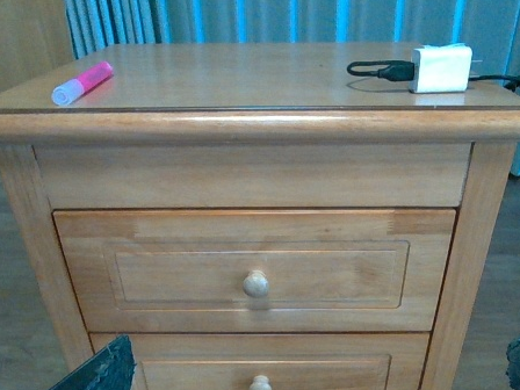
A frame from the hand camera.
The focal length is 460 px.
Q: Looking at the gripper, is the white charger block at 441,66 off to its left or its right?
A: right
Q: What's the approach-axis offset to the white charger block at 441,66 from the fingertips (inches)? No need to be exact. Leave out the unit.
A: 14
